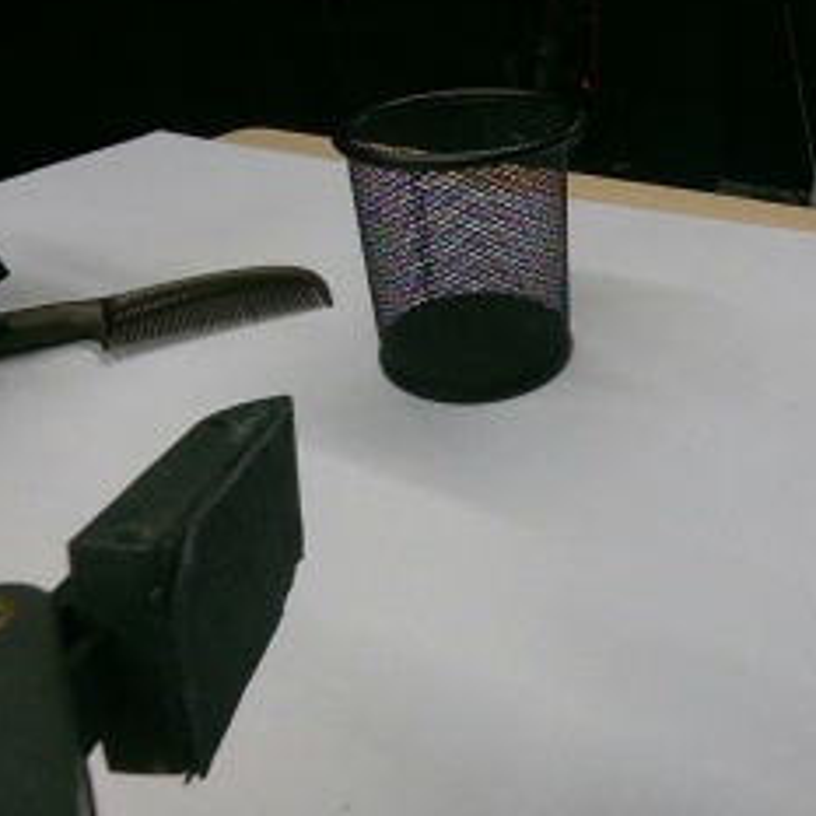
- With fingers that open to 10 centimeters, is the cup too wide for the gripper to close around it?
= Nope.
- To reach the cup, which way would the comb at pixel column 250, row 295 need to slide across the image, right or left?
= right
